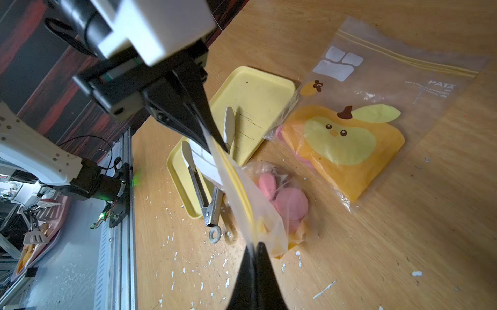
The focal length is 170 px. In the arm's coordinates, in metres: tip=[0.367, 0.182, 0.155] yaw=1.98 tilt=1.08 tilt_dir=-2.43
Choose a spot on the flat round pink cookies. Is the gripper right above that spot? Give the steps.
Flat round pink cookies: at (291, 202)
Where the gripper would land: (312, 259)
Error right in the picture ≈ -0.014 m
Error up in the picture ≈ 0.061 m
Picture right, in the arm's axes = (cos(yaw), sin(yaw)) = (cos(1.98), sin(1.98)) = (-0.398, 0.917)
Picture up, in the arm's axes = (-sin(yaw), cos(yaw)) = (-0.917, -0.398)
Move = error right × picture right + error up × picture up = -0.014 × (-0.398, 0.917) + 0.061 × (-0.917, -0.398) = (-0.050, -0.037) m
Goal = tip + move = (0.367, 0.182) + (-0.050, -0.037) = (0.317, 0.145) m
Distance to move = √((-0.050)² + (-0.037)²) = 0.062 m
Lined up (within 0.02 m)? 0.062 ≥ 0.02, so no
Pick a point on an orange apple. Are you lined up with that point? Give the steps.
Orange apple: at (349, 139)
Where the gripper would land: (312, 259)
Error right in the picture ≈ 0.071 m
Error up in the picture ≈ 0.118 m
Picture right, in the arm's axes = (cos(yaw), sin(yaw)) = (cos(1.98), sin(1.98)) = (-0.398, 0.917)
Picture up, in the arm's axes = (-sin(yaw), cos(yaw)) = (-0.917, -0.398)
Move = error right × picture right + error up × picture up = 0.071 × (-0.398, 0.917) + 0.118 × (-0.917, -0.398) = (-0.136, 0.018) m
Goal = tip + move = (0.367, 0.182) + (-0.136, 0.018) = (0.231, 0.200) m
Distance to move = √((-0.136)² + 0.018²) = 0.137 m
Lined up (within 0.02 m)? 0.137 ≥ 0.02, so no
